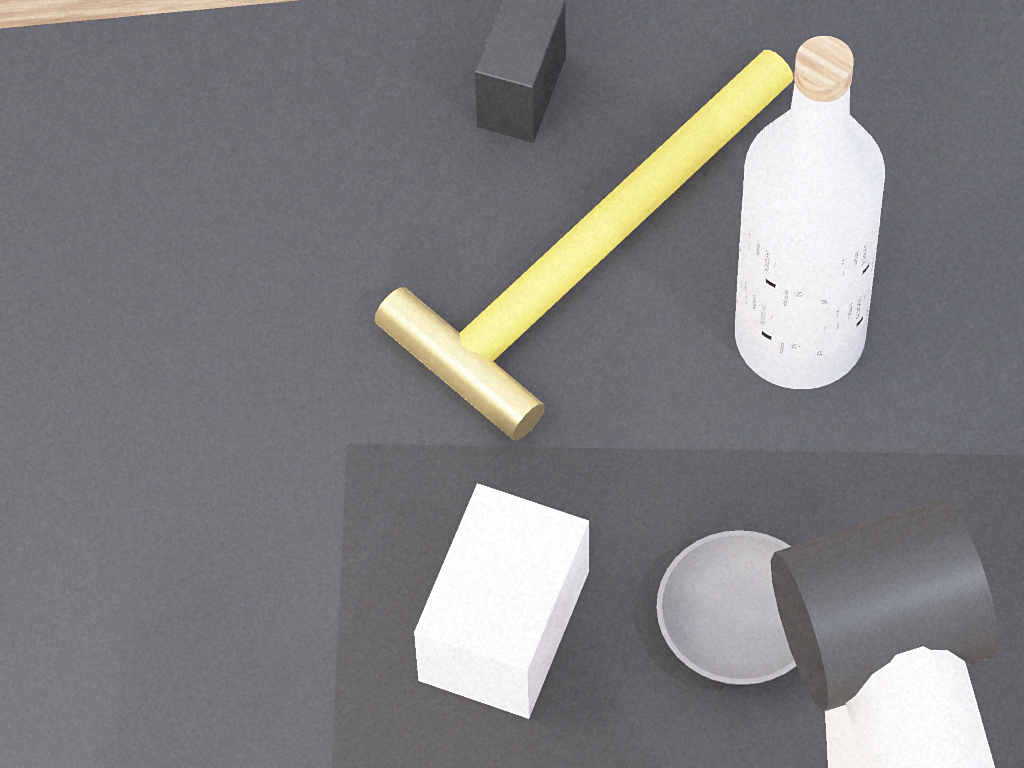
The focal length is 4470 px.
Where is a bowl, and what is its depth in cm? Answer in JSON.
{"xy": [725, 609], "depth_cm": 250.1}
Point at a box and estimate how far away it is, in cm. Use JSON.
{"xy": [502, 600], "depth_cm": 243.5}
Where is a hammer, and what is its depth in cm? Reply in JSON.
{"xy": [571, 258], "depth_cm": 258.0}
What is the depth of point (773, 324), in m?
2.51
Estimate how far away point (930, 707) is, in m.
2.09
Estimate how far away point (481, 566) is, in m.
2.44
